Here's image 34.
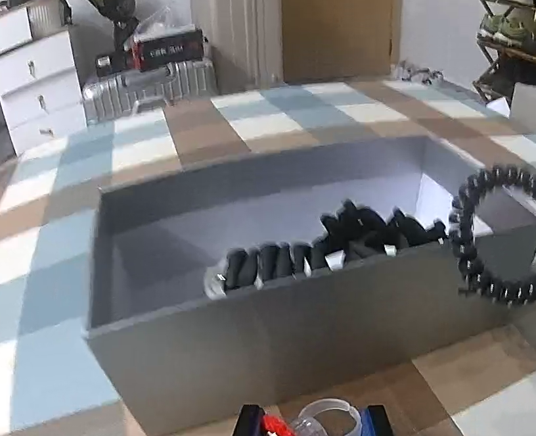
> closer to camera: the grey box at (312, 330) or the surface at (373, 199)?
the grey box at (312, 330)
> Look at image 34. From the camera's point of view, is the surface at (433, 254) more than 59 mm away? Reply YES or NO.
YES
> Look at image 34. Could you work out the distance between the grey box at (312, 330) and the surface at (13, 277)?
~225 mm
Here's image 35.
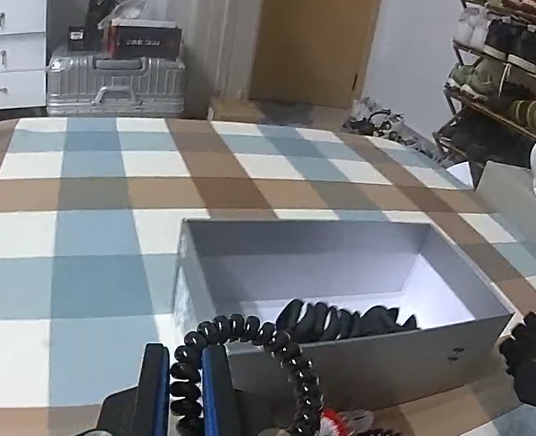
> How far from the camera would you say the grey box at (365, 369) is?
~193 mm
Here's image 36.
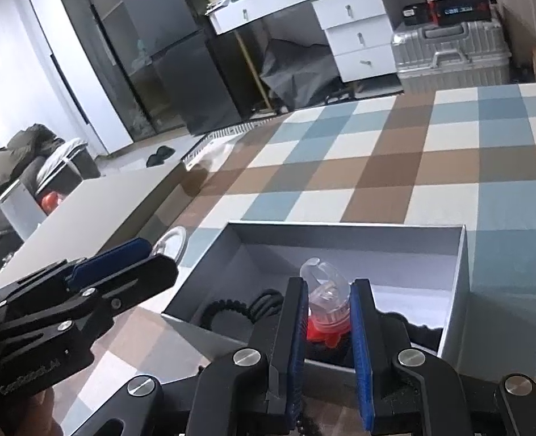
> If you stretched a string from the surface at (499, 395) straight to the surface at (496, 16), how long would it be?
~1495 mm
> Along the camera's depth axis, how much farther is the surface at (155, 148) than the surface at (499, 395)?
~2598 mm
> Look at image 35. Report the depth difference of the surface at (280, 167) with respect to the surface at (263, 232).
~242 mm
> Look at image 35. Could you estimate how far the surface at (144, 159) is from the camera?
~439 mm
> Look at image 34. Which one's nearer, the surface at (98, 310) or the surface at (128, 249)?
the surface at (98, 310)
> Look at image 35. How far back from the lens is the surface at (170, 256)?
~305 mm
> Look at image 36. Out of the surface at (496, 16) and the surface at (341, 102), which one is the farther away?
the surface at (341, 102)
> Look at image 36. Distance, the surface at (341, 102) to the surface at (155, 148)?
~1588 mm
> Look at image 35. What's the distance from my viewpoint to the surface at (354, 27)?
~2321 mm
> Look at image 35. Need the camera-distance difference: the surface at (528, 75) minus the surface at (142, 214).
~917 mm
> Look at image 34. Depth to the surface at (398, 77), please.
~2014 mm
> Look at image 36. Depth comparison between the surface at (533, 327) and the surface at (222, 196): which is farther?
the surface at (222, 196)
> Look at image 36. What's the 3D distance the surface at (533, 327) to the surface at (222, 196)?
~395 mm
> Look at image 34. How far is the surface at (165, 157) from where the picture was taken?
~377 mm
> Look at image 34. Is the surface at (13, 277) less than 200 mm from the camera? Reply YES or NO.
NO
